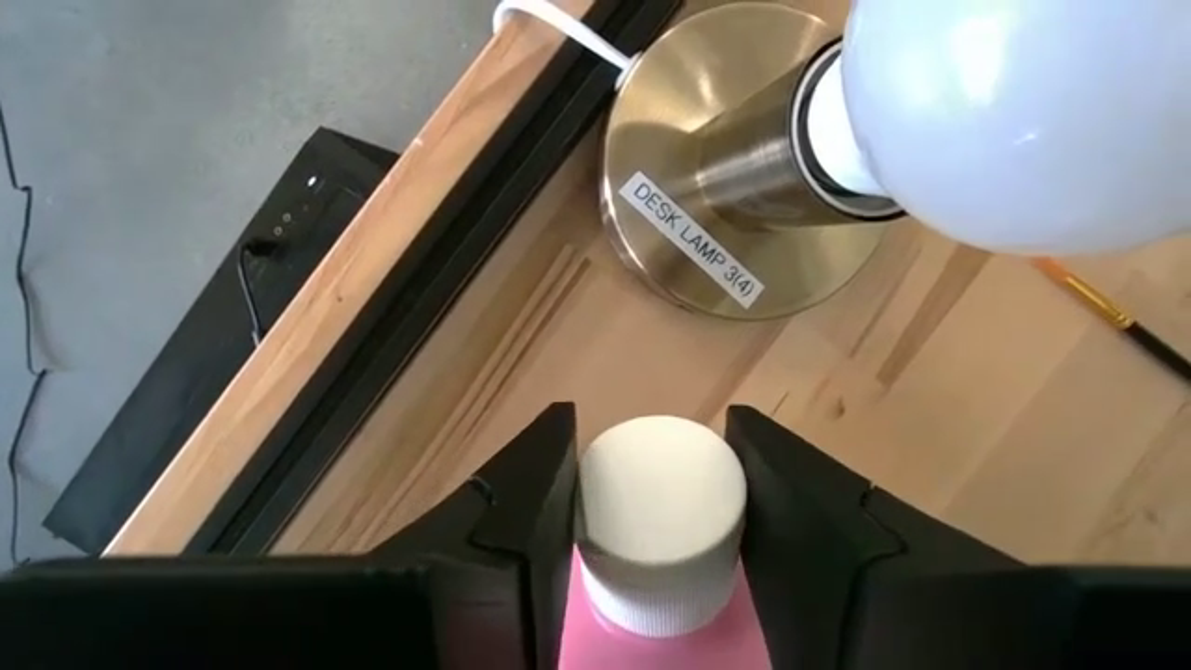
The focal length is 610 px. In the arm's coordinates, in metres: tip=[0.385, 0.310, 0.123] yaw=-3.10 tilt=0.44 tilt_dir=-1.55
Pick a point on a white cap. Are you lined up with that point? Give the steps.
White cap: at (659, 466)
Spot straight below the gripper: (655, 444)
Offset right in the image ≈ -0.001 m
Offset up in the image ≈ -0.002 m
Image right, in the arm's axes = (cos(yaw), sin(yaw)) = (cos(-3.10), sin(-3.10)) = (-0.999, -0.042)
Image up, in the arm's axes = (-sin(yaw), cos(yaw)) = (0.042, -0.999)
Move = offset right × image right + offset up × image up = -0.001 × (-0.999, -0.042) + (-0.002) × (0.042, -0.999) = (0.001, 0.002) m
New position = tip + move = (0.385, 0.310) + (0.001, 0.002) = (0.386, 0.312) m
Length of the move = √(0.001² + 0.002²) = 0.002 m
Lined up (within 0.02 m)? 0.002 < 0.02, so yes
